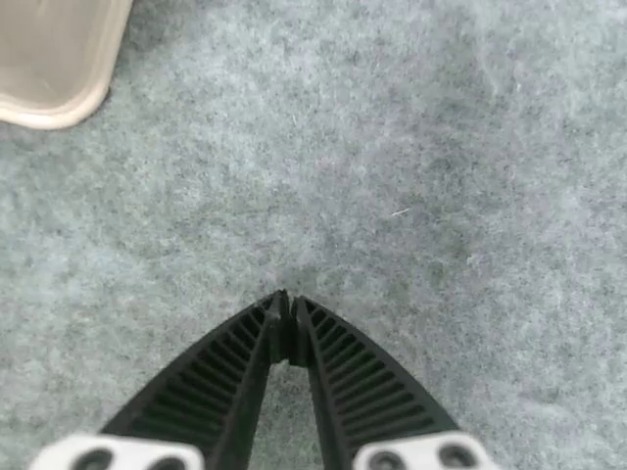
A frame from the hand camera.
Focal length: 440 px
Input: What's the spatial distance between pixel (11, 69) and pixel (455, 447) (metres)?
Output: About 0.134 m apart.
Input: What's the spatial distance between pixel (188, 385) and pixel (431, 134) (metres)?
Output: About 0.120 m apart.
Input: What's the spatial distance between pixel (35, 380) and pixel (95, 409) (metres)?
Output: About 0.020 m apart.
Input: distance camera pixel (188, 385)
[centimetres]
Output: Maybe 9.2 cm.
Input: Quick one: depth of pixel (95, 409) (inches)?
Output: Roughly 5.2 in.
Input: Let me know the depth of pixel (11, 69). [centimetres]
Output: It's roughly 11.3 cm from the lens.
